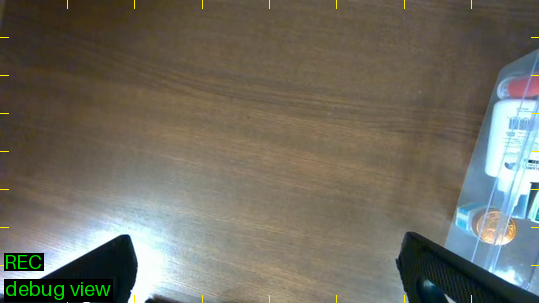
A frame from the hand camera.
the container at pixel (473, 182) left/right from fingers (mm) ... 267 right
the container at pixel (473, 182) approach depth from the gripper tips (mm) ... 231
